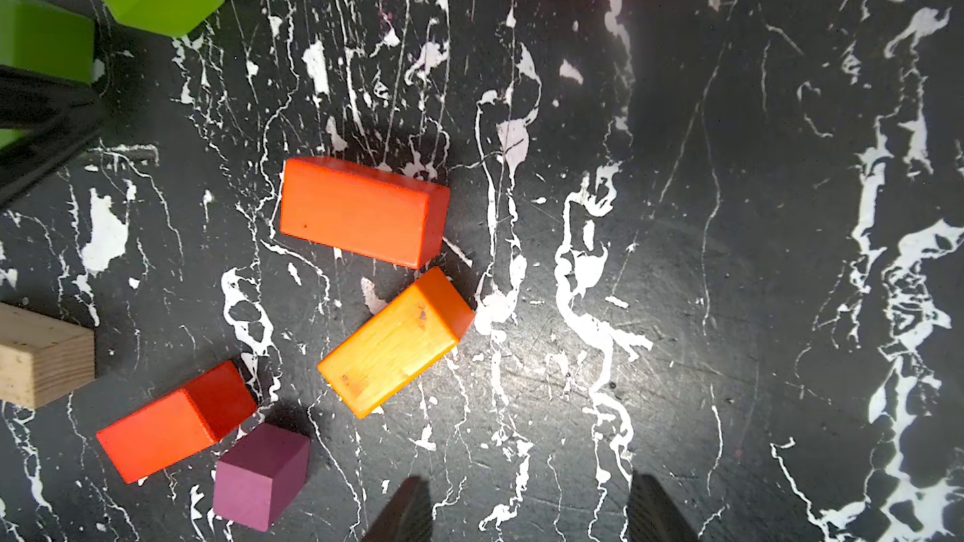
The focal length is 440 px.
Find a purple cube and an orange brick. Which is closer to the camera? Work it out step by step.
Purple cube: at (261, 479), depth ≈ 20.7 cm
Orange brick: at (396, 340), depth ≈ 18.4 cm
Comparison: 18.4 < 20.7
Closer: orange brick
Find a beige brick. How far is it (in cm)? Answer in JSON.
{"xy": [10, 353], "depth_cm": 21.1}
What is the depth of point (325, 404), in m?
0.230
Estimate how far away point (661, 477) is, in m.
0.214
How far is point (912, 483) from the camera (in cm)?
20.0
